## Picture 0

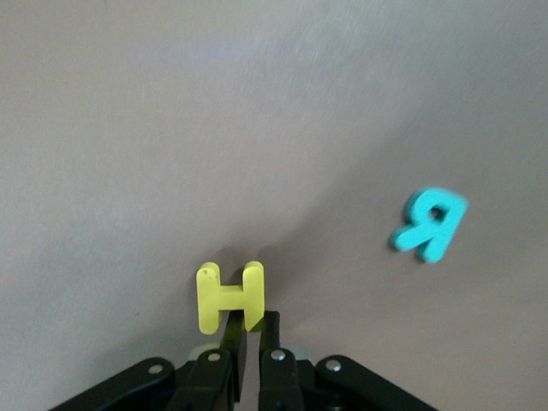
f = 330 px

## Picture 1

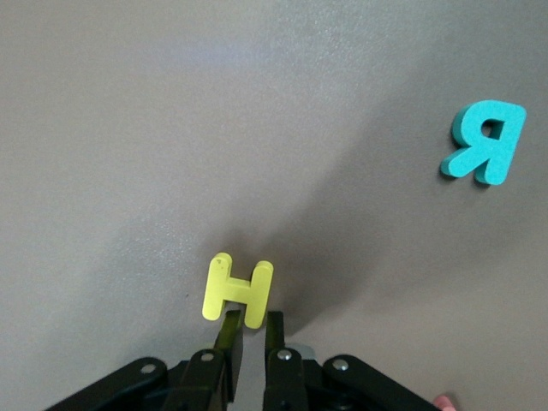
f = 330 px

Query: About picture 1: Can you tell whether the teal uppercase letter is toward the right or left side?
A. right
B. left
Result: A. right
